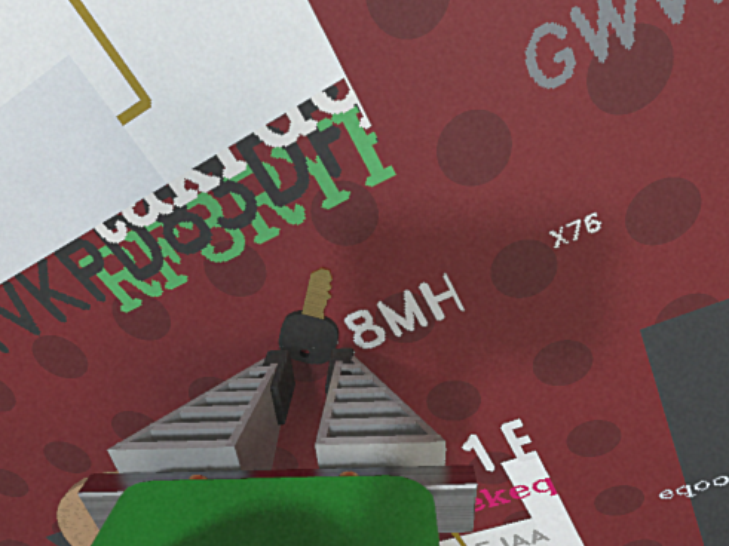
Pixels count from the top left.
Pick the farther one: the key at 311,324 or pixel 606,57.
key at 311,324
need distance pixel 263,187 to the key at 311,324
In m, please. Round it. Just the number.
0.05
What's nearer the camera in this picture, pixel 263,187 or pixel 579,404?
pixel 263,187
What depth would a depth sensor at the camera report for pixel 545,129 (m)? Round it. Just the number.
0.12
Less than 0.08 metres between the lens and pixel 54,407? Yes or no?
No.
How far is pixel 88,364 from me, looking through this camera (m)? Round it. Just the number.
0.17
